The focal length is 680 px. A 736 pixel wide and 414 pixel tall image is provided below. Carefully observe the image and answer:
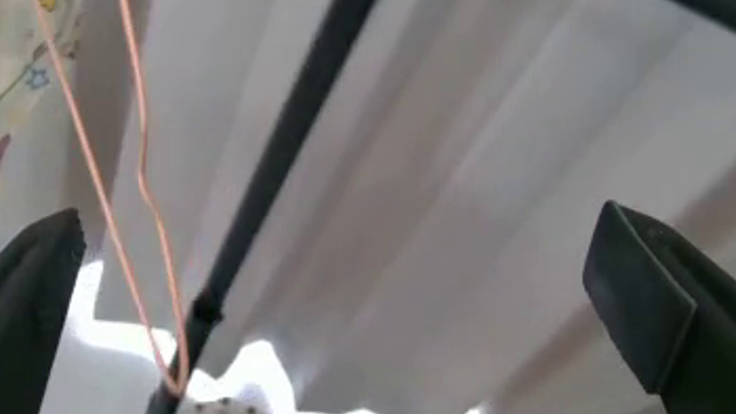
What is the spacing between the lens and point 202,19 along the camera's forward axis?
81.3 cm

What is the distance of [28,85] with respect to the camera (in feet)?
2.074

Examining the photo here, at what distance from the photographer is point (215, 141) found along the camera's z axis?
0.969 meters

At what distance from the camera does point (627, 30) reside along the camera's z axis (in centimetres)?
77.6

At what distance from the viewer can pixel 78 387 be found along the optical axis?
1.137 meters

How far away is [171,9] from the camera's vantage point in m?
0.817

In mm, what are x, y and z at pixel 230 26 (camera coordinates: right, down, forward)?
(-167, -218, 816)

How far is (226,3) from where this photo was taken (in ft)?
2.594

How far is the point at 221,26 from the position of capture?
32.14 inches

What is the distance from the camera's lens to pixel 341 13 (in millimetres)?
337
